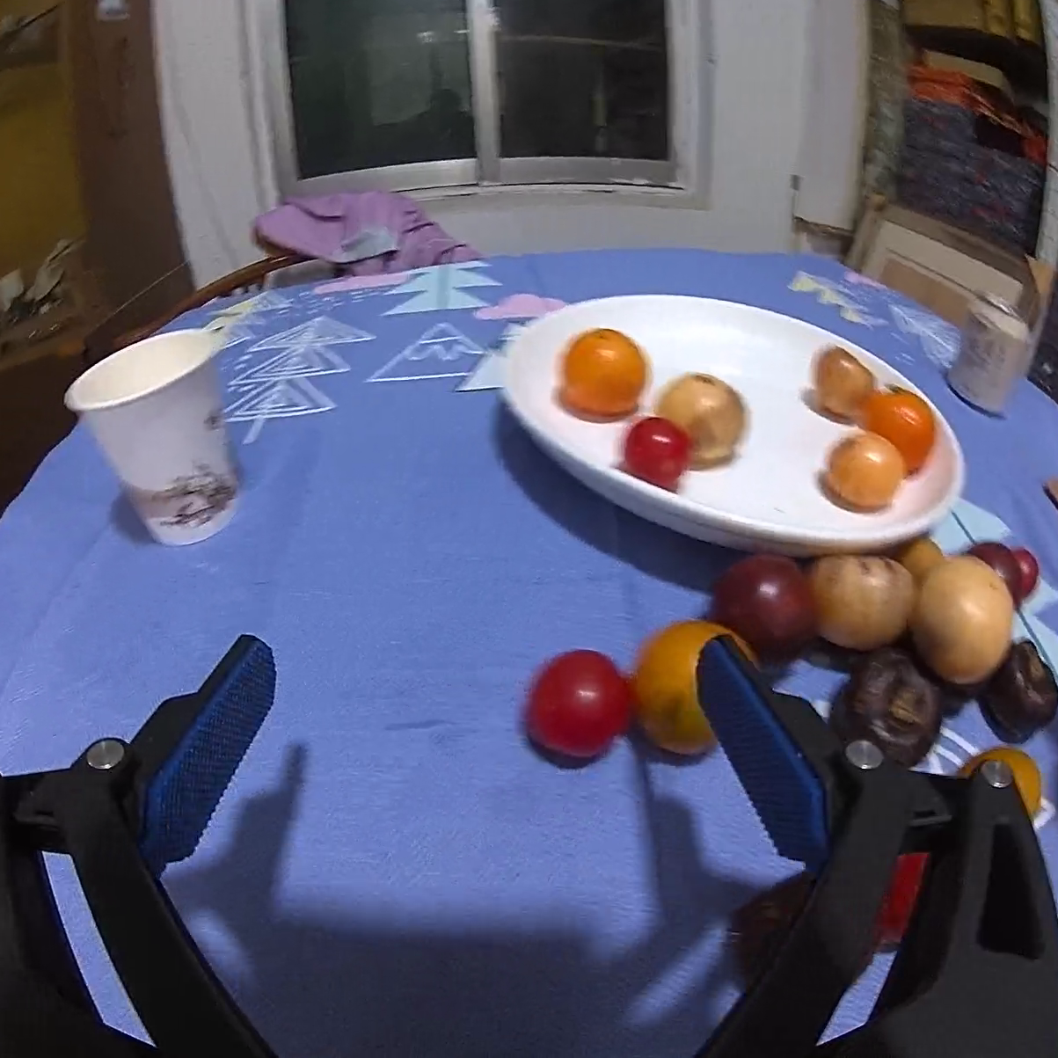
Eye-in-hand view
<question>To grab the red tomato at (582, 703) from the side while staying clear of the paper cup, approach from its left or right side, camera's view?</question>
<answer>Right.</answer>
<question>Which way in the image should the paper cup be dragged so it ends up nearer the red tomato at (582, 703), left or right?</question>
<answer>Right.</answer>
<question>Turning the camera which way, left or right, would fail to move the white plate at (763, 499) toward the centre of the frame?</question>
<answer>Left.</answer>
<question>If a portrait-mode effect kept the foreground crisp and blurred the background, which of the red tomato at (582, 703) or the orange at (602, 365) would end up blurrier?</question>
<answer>The orange.</answer>
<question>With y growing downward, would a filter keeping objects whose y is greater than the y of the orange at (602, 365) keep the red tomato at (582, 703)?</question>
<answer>Yes.</answer>
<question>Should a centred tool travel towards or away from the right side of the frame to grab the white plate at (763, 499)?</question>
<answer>Towards.</answer>
